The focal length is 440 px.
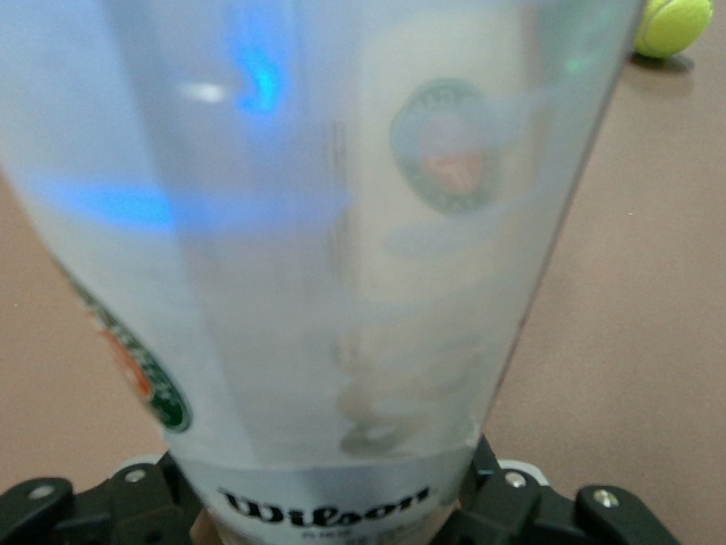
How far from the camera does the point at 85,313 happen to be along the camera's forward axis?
0.210 meters

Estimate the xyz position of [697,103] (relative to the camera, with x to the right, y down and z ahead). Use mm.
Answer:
(280, -147, 369)

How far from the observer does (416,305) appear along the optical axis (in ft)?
0.414

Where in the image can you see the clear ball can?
(329, 284)

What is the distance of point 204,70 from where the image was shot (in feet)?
0.450

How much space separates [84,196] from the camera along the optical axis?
0.392ft

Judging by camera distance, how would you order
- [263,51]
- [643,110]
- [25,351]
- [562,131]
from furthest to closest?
1. [643,110]
2. [562,131]
3. [25,351]
4. [263,51]

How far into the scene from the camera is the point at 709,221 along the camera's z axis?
26.5cm

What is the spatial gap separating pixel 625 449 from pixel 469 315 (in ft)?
0.286

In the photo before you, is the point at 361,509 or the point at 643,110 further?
the point at 643,110

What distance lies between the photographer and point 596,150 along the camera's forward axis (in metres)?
0.316

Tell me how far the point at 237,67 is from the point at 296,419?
110 millimetres

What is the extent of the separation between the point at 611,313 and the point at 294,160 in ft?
0.573

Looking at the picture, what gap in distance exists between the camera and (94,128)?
128 mm

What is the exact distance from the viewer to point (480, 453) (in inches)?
4.91

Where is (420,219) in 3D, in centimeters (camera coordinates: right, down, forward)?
(1.7, -1.8, 14.1)

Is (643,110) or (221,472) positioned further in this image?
(643,110)

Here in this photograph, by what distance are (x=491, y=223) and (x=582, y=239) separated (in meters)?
0.109
